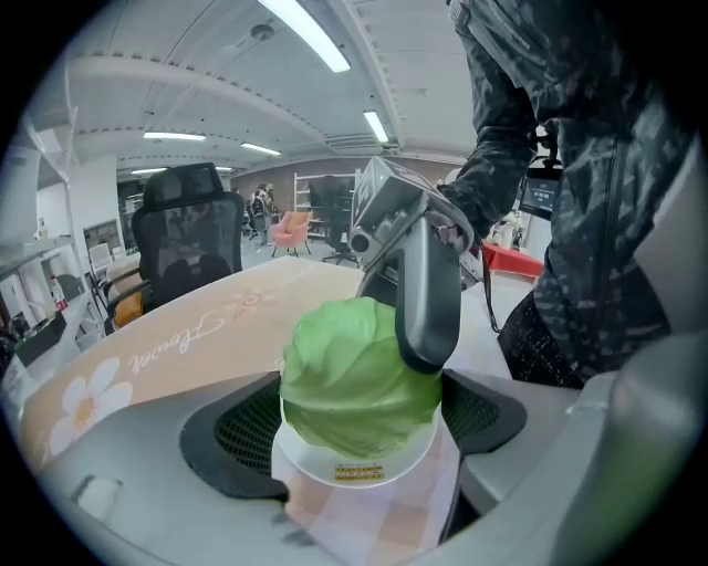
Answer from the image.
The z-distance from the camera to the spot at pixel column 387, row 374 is 6 cm.
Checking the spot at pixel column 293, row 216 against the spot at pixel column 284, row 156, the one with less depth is the spot at pixel column 293, row 216.
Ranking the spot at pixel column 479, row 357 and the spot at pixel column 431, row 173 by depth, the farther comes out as the spot at pixel column 431, row 173.
